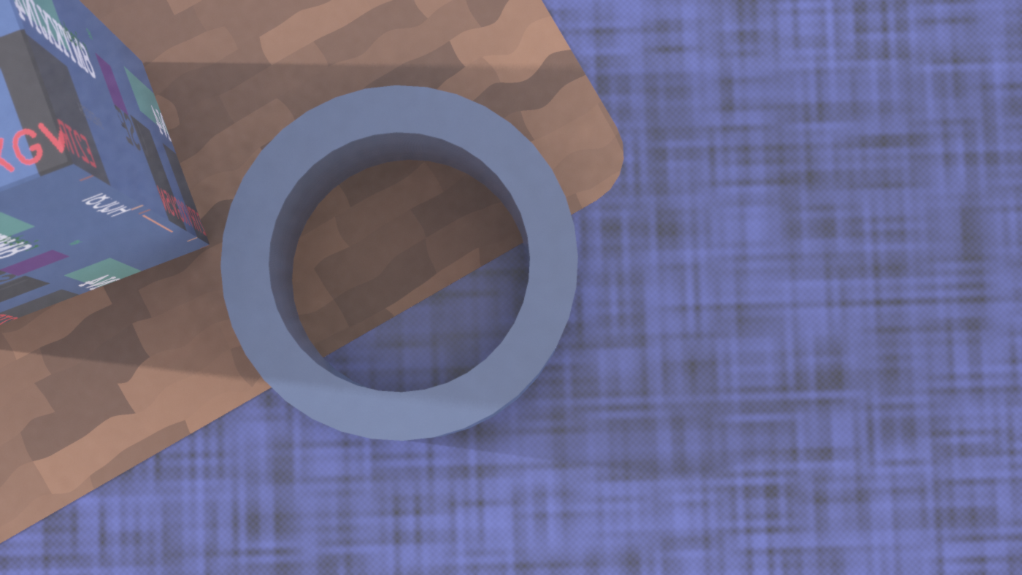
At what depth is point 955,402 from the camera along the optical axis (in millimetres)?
508

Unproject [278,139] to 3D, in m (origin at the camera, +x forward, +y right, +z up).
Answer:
(0.468, -0.068, 0.043)

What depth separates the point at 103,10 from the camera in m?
0.521

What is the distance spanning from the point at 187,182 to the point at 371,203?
60 mm

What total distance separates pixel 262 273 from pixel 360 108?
2.21 inches

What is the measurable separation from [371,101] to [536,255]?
0.066 m

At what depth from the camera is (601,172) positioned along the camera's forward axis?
515mm

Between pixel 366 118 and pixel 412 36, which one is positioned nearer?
pixel 366 118

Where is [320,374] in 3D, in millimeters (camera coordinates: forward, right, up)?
(462, -55, -25)

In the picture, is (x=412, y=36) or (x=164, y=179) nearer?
(x=164, y=179)

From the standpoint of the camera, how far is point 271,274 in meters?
0.468

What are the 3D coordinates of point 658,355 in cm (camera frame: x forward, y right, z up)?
(51.0, 4.7, -2.2)

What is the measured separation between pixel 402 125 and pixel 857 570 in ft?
0.655

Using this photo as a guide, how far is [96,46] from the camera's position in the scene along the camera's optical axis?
1.458ft

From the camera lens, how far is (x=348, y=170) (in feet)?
1.656

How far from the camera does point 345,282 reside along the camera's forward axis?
1.681 feet

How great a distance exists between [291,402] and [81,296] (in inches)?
3.75

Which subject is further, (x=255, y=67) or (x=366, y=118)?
(x=255, y=67)

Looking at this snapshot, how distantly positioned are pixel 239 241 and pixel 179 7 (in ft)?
0.327

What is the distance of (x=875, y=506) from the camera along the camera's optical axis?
0.506 meters

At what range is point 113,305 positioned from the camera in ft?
1.680
